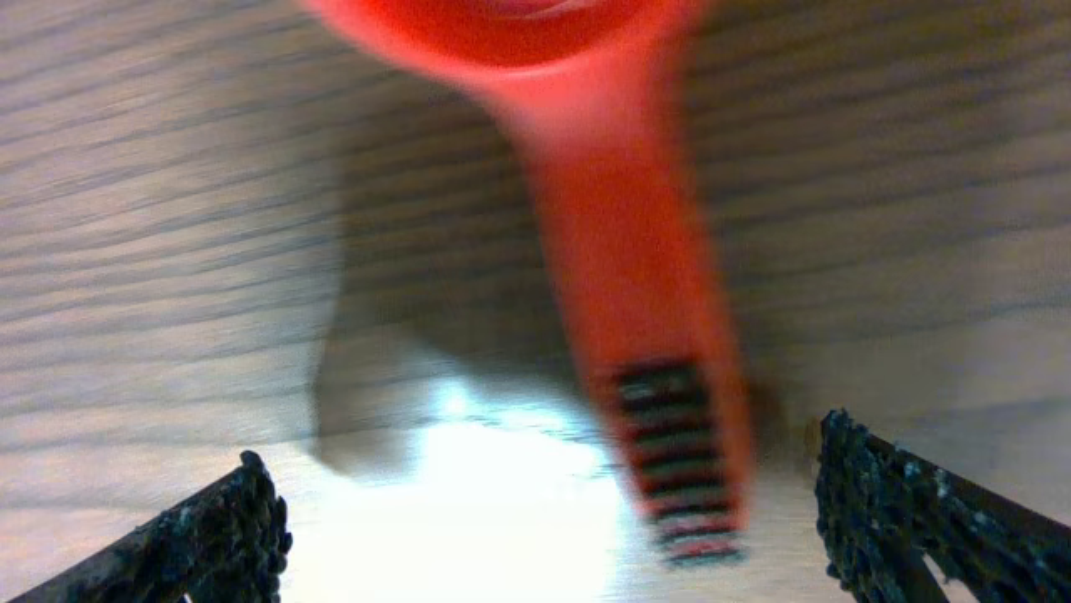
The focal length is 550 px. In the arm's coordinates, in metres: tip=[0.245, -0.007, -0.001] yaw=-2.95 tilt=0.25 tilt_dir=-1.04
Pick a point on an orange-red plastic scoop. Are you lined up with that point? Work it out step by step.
Orange-red plastic scoop: at (566, 64)
Spot straight below the gripper: (535, 458)
Gap right in the image ≈ 0.005 m
Gap up in the image ≈ 0.072 m
Image right, in the arm's axes = (cos(yaw), sin(yaw)) = (cos(-2.95), sin(-2.95)) = (-0.982, -0.190)
Image up, in the arm's axes = (-sin(yaw), cos(yaw)) = (0.190, -0.982)
Move = gap right × image right + gap up × image up = 0.005 × (-0.982, -0.190) + 0.072 × (0.190, -0.982) = (0.009, -0.072) m
New position = tip + move = (0.245, -0.007) + (0.009, -0.072) = (0.254, -0.079) m
Length of the move = √(0.009² + (-0.072)²) = 0.073 m
Lined up (within 0.02 m)? 0.073 ≥ 0.02, so no
